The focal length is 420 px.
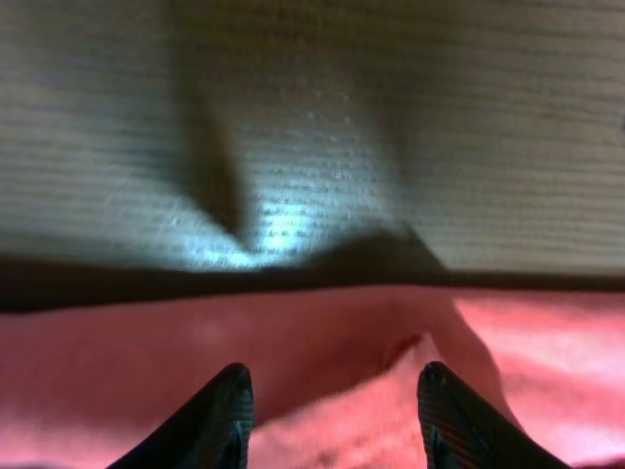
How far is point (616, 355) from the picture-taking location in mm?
130

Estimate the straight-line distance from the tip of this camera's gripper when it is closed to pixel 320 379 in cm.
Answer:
2.1

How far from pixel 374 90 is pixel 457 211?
0.136ft

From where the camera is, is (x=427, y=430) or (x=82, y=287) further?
(x=82, y=287)

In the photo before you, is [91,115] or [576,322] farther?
[576,322]

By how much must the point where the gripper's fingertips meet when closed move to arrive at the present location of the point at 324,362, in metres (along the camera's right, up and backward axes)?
(-0.001, -0.002, -0.022)

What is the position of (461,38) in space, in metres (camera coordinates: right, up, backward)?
(0.035, 0.046, -0.097)

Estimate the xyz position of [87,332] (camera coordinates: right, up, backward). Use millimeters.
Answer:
(-58, -26, -113)

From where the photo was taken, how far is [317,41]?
96mm

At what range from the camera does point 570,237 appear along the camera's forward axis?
0.123 metres

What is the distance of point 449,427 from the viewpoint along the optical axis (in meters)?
0.075

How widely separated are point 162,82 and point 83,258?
2.05 inches

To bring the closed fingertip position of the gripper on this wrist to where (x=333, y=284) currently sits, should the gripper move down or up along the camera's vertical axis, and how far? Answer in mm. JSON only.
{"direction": "up", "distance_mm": 19}

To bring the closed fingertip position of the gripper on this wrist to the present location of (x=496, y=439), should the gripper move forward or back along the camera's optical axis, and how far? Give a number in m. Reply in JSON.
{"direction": "back", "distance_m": 0.034}

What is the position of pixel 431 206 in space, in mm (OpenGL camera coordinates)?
(33, 8, -116)

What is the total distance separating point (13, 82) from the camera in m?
0.096

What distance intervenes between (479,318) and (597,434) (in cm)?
6.8

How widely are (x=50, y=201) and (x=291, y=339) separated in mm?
71

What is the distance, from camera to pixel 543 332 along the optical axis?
12.5 centimetres

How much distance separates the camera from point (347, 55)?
9.7 cm

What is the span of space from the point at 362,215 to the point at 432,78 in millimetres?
39

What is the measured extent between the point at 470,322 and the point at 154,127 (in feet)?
0.330

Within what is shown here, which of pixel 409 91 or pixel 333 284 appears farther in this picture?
pixel 333 284

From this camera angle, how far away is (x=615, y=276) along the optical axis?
131mm

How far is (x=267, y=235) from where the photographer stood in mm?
116
